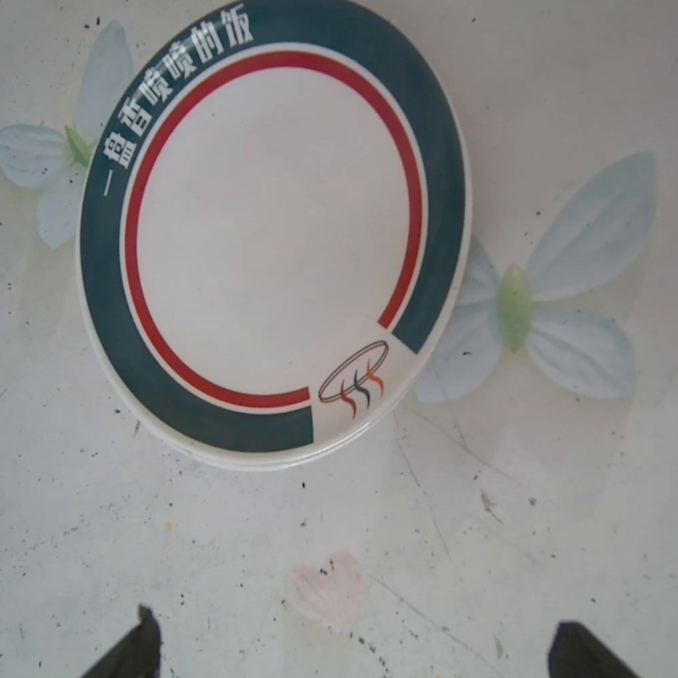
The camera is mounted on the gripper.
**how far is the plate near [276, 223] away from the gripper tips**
approximately 168 millimeters

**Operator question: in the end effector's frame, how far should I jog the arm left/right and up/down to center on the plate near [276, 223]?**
left 33 millimeters; up 59 millimeters

